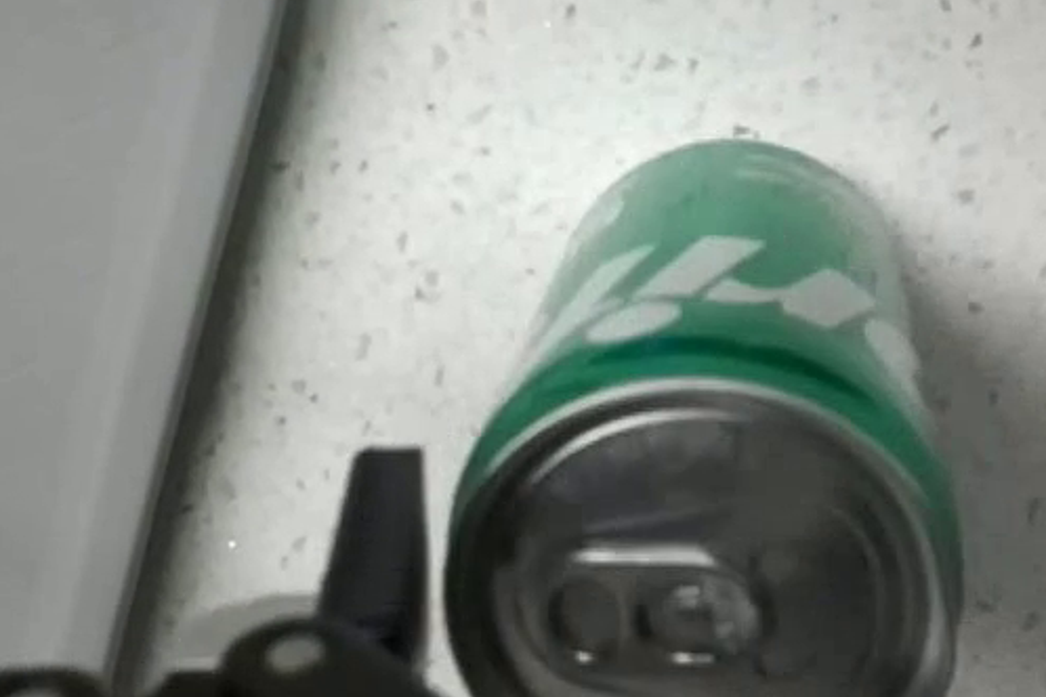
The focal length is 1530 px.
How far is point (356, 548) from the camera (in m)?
0.137
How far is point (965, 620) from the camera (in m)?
0.273
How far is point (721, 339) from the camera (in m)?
0.156
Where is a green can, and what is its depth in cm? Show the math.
Pixel: (706, 548)
Endpoints: (515, 378), (959, 585)
Size in the image = √((959 - 515)² + (585 - 378)²) = 490 px
Actual size ≈ 5.1 cm
Distance = focal length · actual size / size in the image = 1530 · 5.1 / 490 = 15.9 cm
